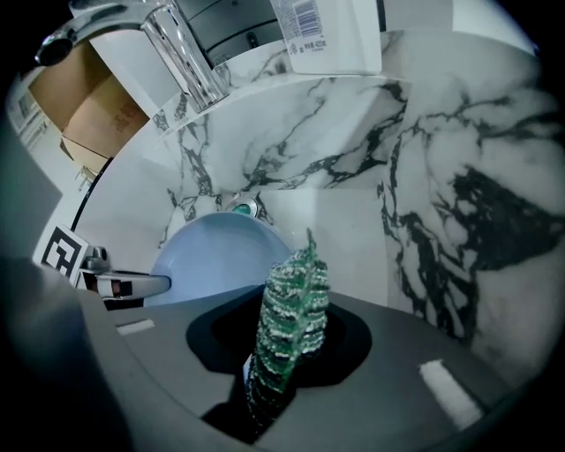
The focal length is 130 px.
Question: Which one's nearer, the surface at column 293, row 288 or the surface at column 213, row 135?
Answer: The surface at column 293, row 288.

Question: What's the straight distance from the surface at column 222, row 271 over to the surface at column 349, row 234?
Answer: 16.2 centimeters.

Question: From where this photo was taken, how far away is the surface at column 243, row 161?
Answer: 15.5 centimeters.

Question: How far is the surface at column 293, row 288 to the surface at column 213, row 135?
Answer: 16.2 centimeters.

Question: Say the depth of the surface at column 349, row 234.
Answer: 14.1 centimeters.

